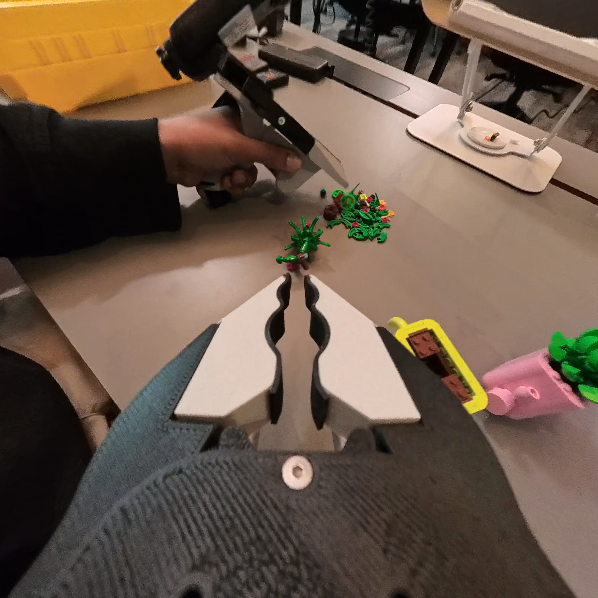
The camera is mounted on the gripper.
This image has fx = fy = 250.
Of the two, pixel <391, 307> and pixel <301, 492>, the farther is pixel <391, 307>.
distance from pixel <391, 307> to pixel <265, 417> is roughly 197 mm
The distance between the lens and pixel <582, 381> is 150 mm.
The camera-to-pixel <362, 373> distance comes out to 76 mm.
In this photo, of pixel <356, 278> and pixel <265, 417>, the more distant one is pixel <356, 278>.
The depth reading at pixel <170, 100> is 397 mm.
